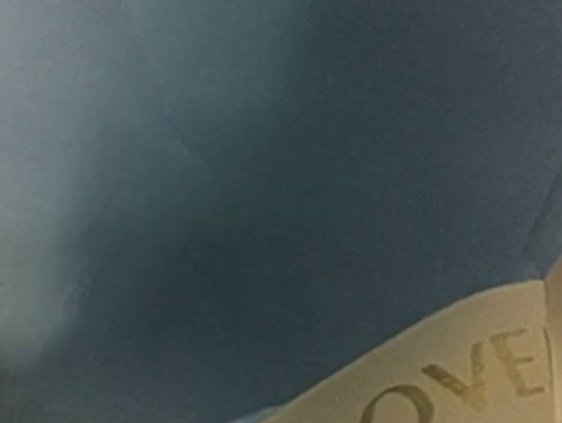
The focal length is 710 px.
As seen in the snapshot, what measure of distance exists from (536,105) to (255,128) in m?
0.05

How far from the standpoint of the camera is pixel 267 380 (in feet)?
0.43

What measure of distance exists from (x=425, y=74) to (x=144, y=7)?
0.05m

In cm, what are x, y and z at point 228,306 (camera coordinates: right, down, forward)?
(-1.0, 1.8, 13.1)

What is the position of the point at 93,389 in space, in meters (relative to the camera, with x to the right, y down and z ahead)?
(-0.037, 0.035, 0.134)

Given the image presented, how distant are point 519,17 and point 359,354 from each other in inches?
2.75

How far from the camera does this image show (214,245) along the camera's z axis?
0.430ft

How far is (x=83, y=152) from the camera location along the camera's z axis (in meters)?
0.13

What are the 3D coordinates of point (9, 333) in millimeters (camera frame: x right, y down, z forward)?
(-54, 25, 133)

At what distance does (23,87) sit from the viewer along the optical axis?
0.413 ft

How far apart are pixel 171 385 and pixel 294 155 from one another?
0.164ft

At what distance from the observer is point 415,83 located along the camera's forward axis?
12.6cm

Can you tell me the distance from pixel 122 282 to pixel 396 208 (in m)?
0.05

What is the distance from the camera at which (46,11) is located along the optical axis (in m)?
0.12

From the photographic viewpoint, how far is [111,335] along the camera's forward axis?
133 millimetres

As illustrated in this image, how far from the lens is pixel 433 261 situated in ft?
0.42

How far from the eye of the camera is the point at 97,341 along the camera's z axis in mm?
133

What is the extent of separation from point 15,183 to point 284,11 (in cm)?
6.0
